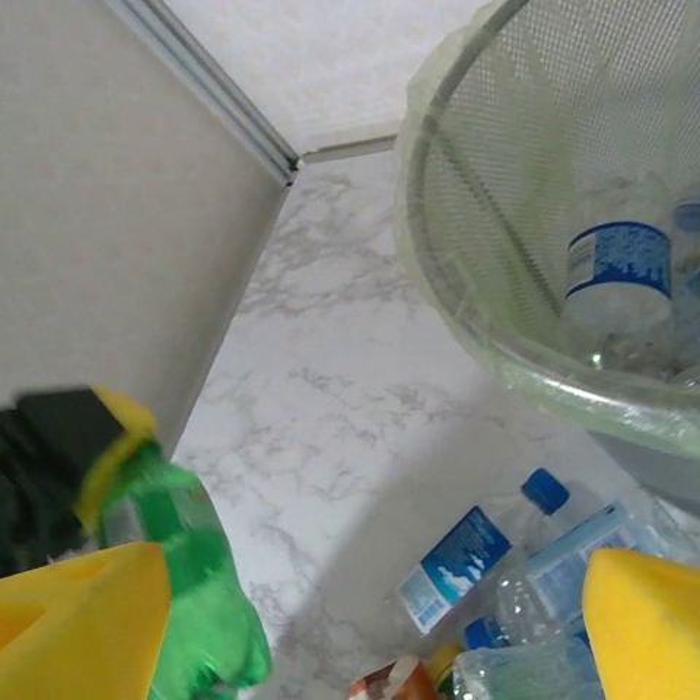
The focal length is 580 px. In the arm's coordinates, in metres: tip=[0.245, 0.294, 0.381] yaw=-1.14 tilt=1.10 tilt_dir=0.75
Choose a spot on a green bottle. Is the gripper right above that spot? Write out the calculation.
Green bottle: at (216, 652)
Spot straight below the gripper: (685, 690)
Gap right in the image ≈ -0.154 m
Gap up in the image ≈ 0.007 m
Image right, in the arm's axes = (cos(yaw), sin(yaw)) = (cos(-1.14), sin(-1.14)) = (0.418, -0.909)
Image up, in the arm's axes = (-sin(yaw), cos(yaw)) = (0.909, 0.418)
Move = gap right · image right + gap up · image up = -0.154 · (0.418, -0.909) + 0.007 · (0.909, 0.418) = (-0.058, 0.143) m
Target = tip + move = (0.245, 0.294) + (-0.058, 0.143) = (0.187, 0.437) m
Distance to move = √((-0.058)² + 0.143²) = 0.154 m
Lined up (within 0.02 m)? 0.154 ≥ 0.02, so no
